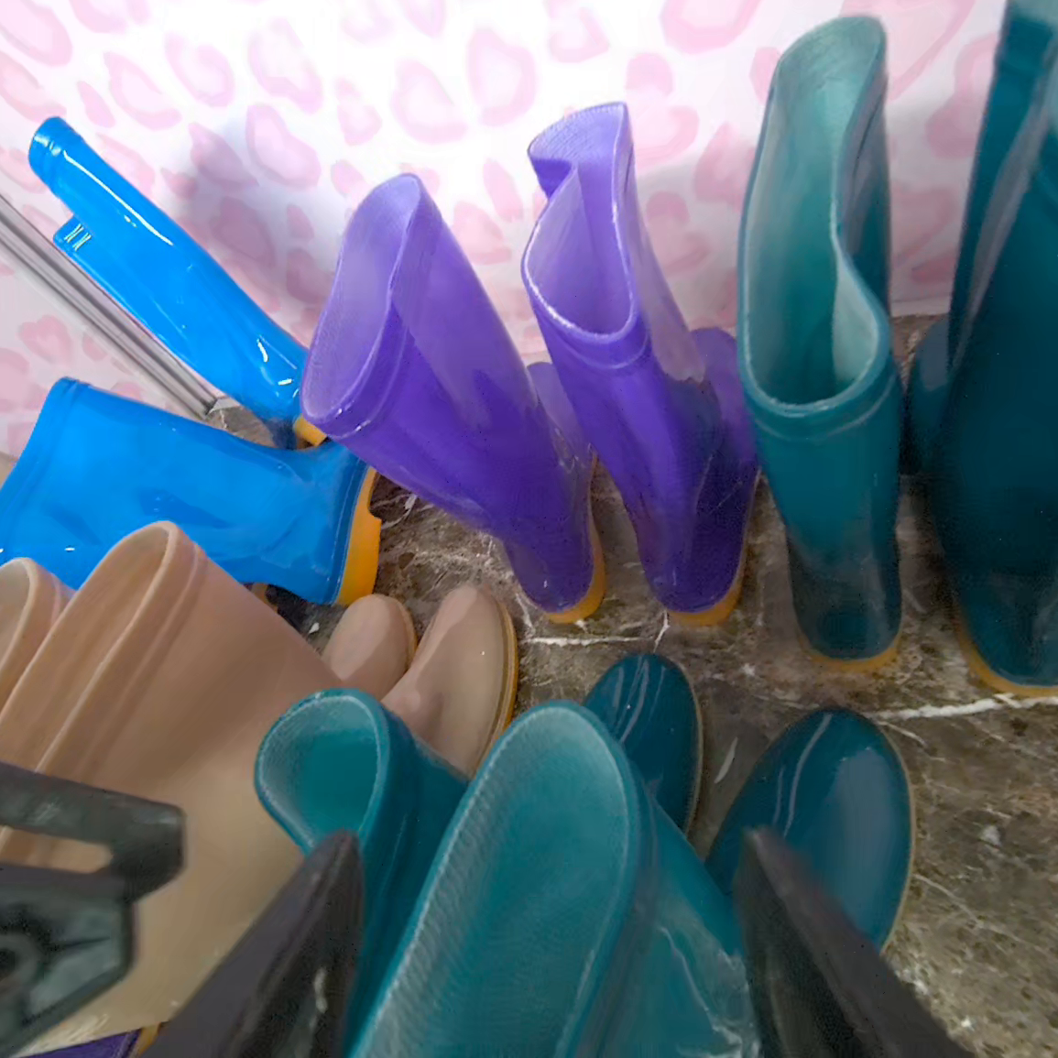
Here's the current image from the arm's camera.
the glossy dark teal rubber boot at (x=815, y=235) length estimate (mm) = 290
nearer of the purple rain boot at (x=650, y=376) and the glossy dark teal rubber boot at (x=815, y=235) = glossy dark teal rubber boot
